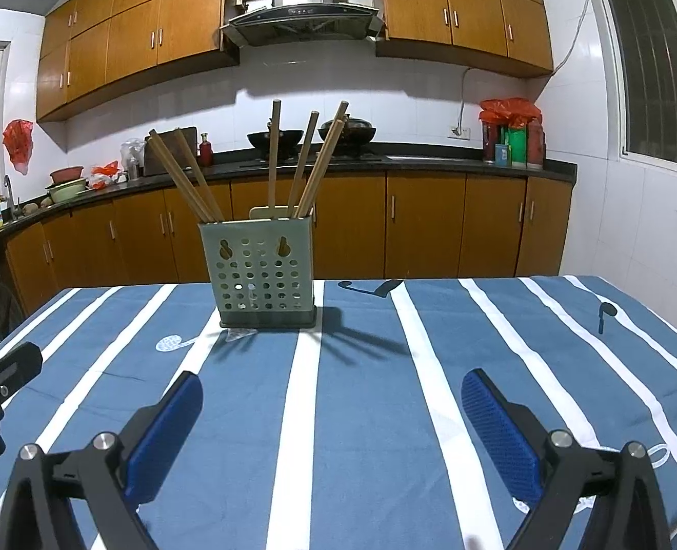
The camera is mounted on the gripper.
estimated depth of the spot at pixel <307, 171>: 4.7 ft
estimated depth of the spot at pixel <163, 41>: 4.1 ft
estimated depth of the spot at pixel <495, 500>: 0.5 ft
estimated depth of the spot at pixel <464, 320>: 1.3 ft
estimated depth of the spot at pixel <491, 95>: 5.8 ft
